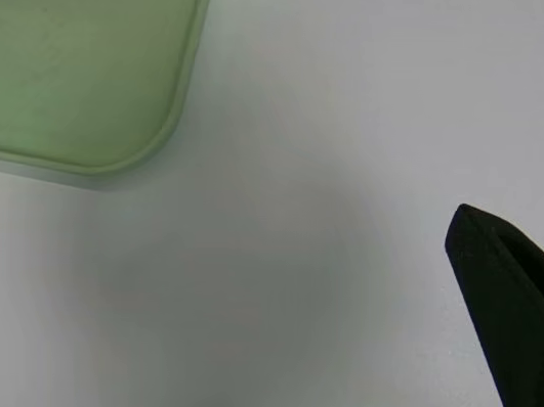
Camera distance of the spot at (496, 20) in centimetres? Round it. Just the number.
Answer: 27
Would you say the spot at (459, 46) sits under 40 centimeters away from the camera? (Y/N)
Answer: Y.
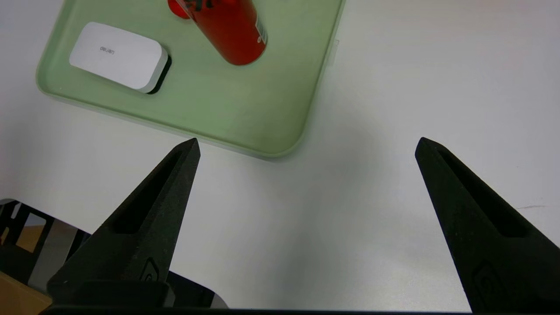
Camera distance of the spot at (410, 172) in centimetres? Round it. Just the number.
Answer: 26
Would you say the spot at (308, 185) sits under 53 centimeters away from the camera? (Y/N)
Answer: Y.
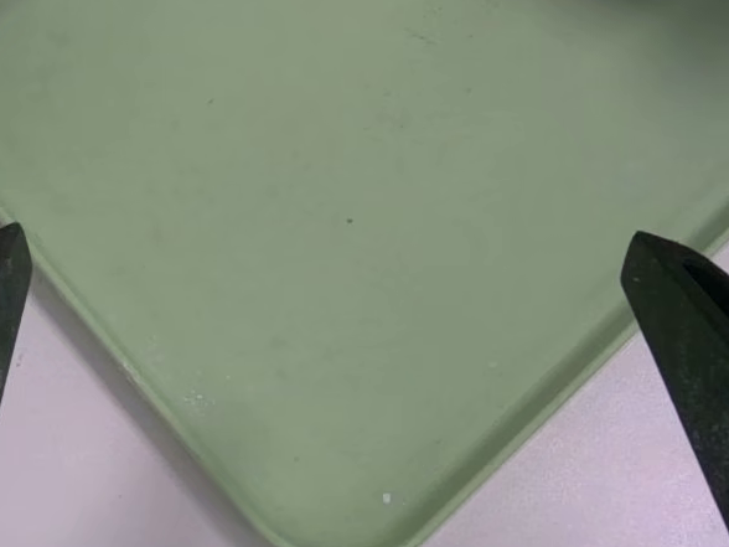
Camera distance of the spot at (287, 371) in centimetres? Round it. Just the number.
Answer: 25
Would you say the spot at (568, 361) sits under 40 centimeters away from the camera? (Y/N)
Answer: Y.
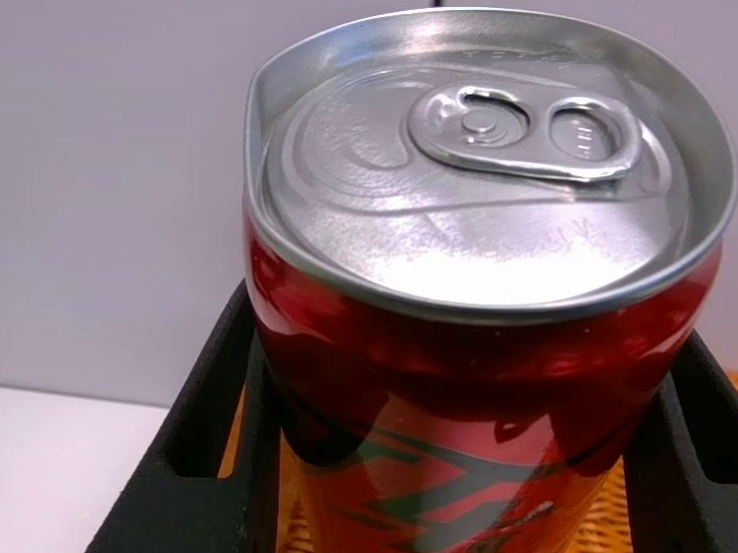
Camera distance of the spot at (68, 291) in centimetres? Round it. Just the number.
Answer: 33
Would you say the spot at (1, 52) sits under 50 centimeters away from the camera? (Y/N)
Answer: Y.
